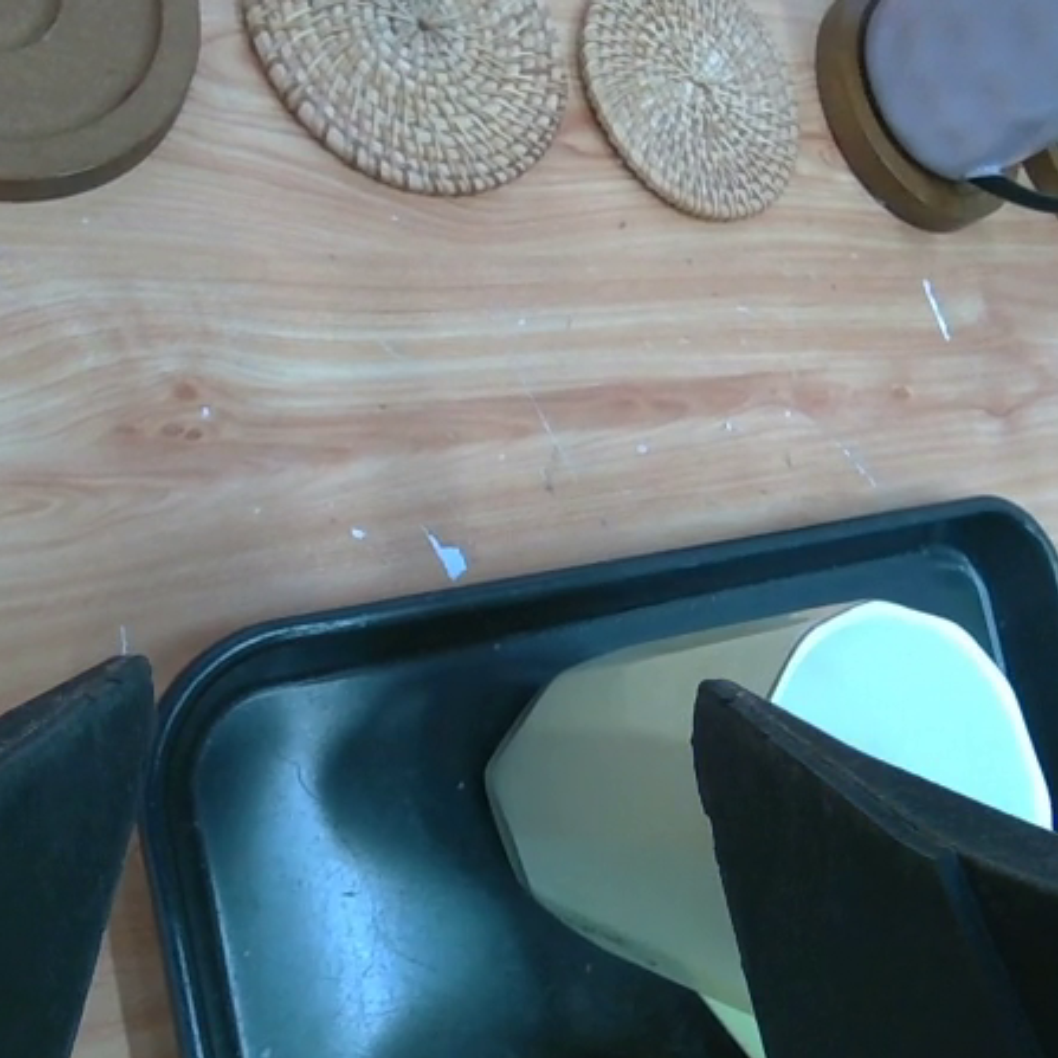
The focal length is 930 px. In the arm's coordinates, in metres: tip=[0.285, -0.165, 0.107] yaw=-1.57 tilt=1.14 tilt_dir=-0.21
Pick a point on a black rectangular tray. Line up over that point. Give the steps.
Black rectangular tray: at (370, 981)
Spot straight below the gripper: (267, 722)
Error right in the image ≈ 0.031 m
Error up in the image ≈ -0.063 m
Image right, in the arm's axes = (cos(yaw), sin(yaw)) = (cos(-1.57), sin(-1.57)) = (0.001, -1.000)
Image up, in the arm's axes = (-sin(yaw), cos(yaw)) = (1.000, 0.001)
Move = error right × image right + error up × image up = 0.031 × (0.001, -1.000) + (-0.063) × (1.000, 0.001) = (-0.063, -0.031) m
New position = tip + move = (0.285, -0.165) + (-0.063, -0.031) = (0.222, -0.196) m
Distance to move = √((-0.063)² + (-0.031)²) = 0.070 m
Lined up to begin with (within 0.02 m)? 0.070 ≥ 0.02, so no
